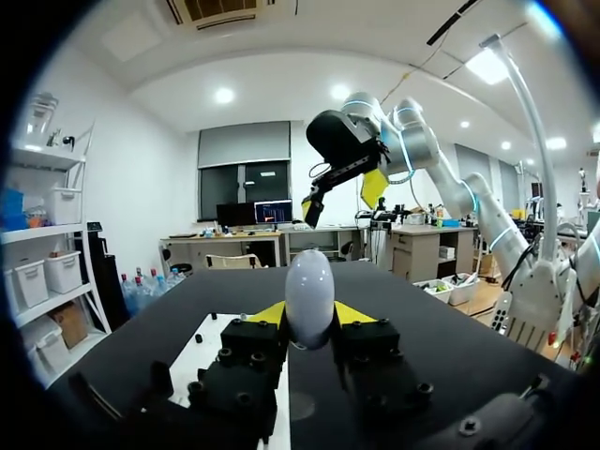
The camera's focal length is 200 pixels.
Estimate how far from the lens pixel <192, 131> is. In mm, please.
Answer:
about 2688 millimetres
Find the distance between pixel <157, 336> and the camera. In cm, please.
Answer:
about 23.0 centimetres
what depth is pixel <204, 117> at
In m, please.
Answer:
about 2.290 metres
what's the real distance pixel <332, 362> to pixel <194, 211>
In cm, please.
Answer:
about 329.9 centimetres
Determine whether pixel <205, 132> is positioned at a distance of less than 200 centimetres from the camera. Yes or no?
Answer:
no
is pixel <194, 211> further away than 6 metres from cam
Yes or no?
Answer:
no
